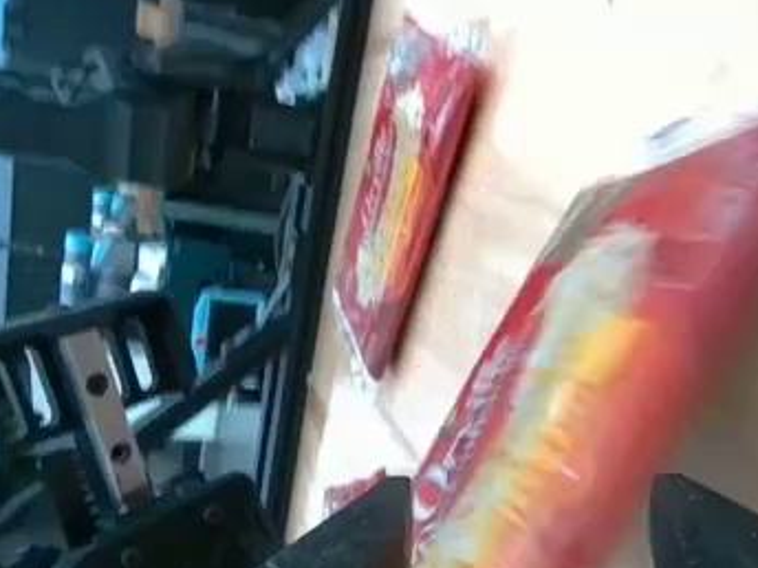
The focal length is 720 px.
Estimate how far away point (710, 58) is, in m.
0.174
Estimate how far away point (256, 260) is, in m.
2.408
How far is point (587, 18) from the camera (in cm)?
22.6
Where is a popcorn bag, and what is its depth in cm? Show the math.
Location: (435, 64)
Endpoints: (362, 371), (441, 37)
Span in the image = sqrt((441 - 362)^2 + (371 - 37)^2) = 343 px
Real span ≈ 16.8 cm
Distance from the camera = focal length * real span / span in the image = 720 * 16.8 / 343 = 35.3 cm
